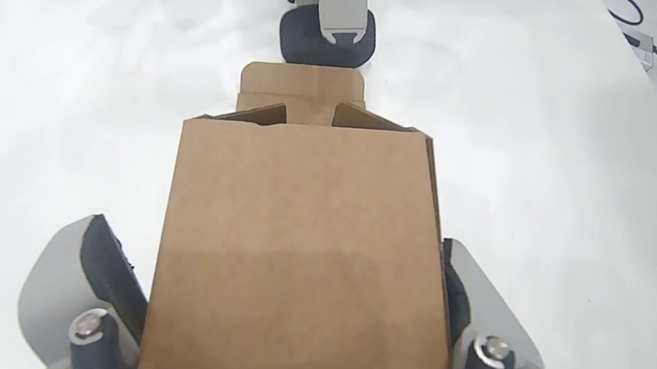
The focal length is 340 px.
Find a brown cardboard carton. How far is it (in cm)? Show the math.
Location: (298, 270)
Opposite edges: (161, 240), (440, 251)
Size in the image = √((440 − 161)² + (251 − 240)²) = 279 px
Physical size ≈ 8.0 cm
Distance from the camera = focal length × physical size ÷ size in the image = 340 × 8.0 ÷ 279 = 9.7 cm
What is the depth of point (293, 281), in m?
0.093
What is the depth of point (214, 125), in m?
0.113
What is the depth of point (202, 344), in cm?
8.6
